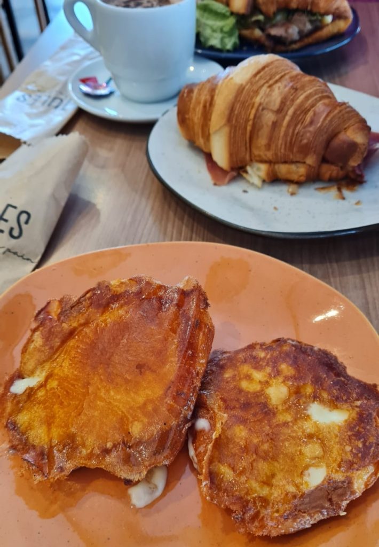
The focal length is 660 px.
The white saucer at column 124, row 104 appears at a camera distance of 593 millimetres.
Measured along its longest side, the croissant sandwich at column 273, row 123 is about 145 millimetres.
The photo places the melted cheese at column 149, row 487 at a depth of 354 millimetres.
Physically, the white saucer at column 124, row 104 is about 137 millimetres in length.
